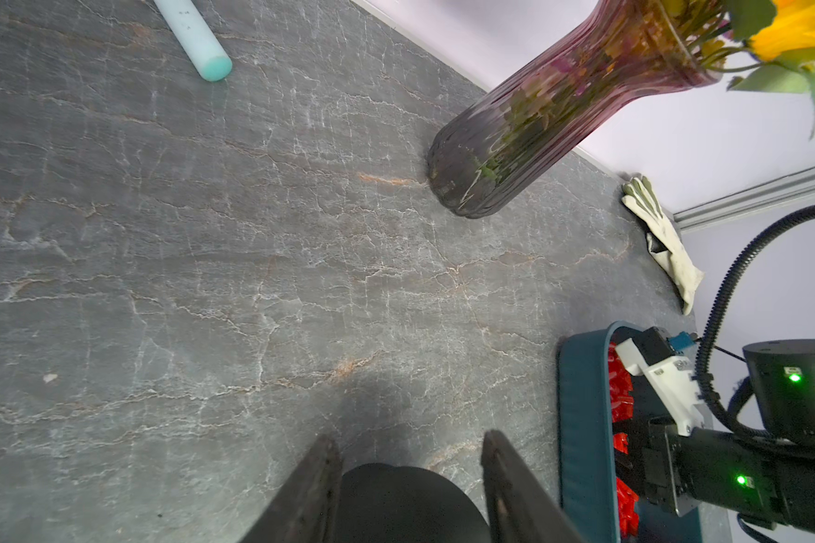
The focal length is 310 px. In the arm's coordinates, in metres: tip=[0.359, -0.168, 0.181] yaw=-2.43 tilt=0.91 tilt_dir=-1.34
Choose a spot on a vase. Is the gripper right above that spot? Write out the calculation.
Vase: pixel (622, 59)
Spot straight below the gripper: (291, 409)
Error right in the image ≈ 0.139 m
Error up in the image ≈ 0.196 m
Image right, in the arm's axes = (cos(yaw), sin(yaw)) = (cos(-2.43), sin(-2.43)) = (-0.757, -0.653)
Image up, in the arm's axes = (-sin(yaw), cos(yaw)) = (0.653, -0.757)
Move = error right × image right + error up × image up = 0.139 × (-0.757, -0.653) + 0.196 × (0.653, -0.757) = (0.023, -0.239) m
Target = tip + move = (0.359, -0.168) + (0.023, -0.239) = (0.382, -0.407) m
Length of the move = √(0.023² + (-0.239)²) = 0.240 m
Lined up (within 0.02 m)? 0.240 ≥ 0.02, so no
